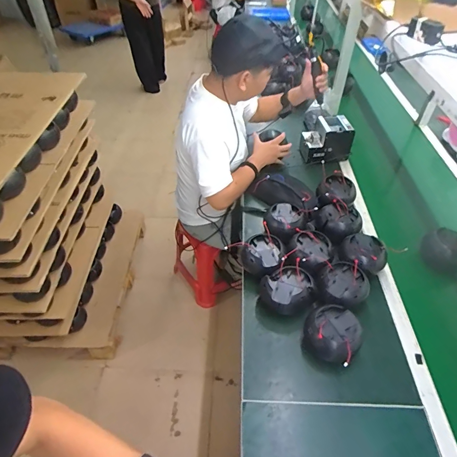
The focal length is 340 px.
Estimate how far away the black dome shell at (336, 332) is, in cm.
80.7
